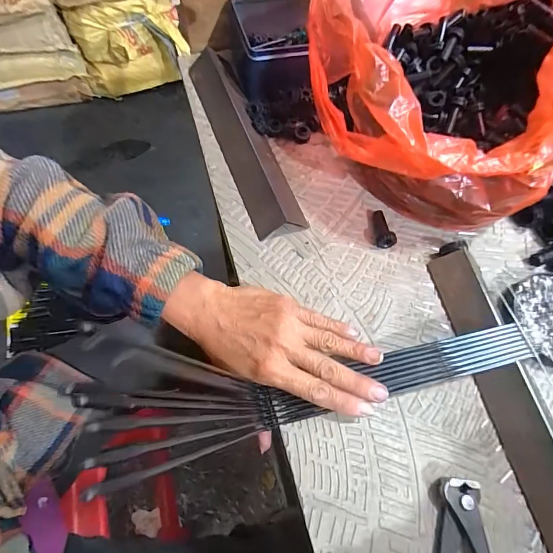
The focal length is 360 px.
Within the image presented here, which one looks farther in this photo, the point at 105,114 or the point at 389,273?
the point at 105,114

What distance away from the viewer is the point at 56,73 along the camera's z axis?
138.9 centimetres

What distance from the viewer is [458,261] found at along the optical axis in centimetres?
32.7

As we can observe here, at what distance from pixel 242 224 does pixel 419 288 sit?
17.7 cm

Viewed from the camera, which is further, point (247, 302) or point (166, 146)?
point (166, 146)

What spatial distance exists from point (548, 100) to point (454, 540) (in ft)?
1.124

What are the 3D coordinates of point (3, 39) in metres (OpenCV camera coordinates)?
(-0.931, -0.807, 1.242)

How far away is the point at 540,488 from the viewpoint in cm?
26.9

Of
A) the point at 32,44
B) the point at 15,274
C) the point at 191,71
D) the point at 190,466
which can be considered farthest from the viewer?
the point at 32,44

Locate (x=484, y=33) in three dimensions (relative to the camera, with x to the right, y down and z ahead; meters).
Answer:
(0.221, -0.259, 0.388)

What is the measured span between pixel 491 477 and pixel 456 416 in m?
0.048

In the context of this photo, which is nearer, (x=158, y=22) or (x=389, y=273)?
(x=389, y=273)

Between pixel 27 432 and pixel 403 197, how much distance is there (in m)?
0.464

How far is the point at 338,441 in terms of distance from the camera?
28.0 cm

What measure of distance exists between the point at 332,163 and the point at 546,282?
233 millimetres

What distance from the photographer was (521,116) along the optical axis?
1.245 feet

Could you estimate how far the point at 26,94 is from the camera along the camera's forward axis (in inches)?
56.08

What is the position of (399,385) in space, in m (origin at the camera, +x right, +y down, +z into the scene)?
(0.098, 0.086, 0.289)

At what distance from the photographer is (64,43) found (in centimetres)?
132.9

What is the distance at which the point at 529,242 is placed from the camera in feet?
1.218

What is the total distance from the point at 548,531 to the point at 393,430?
0.396ft

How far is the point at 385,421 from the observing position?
28.8 centimetres

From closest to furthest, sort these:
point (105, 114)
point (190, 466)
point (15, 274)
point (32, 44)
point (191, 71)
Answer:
point (15, 274)
point (191, 71)
point (190, 466)
point (32, 44)
point (105, 114)
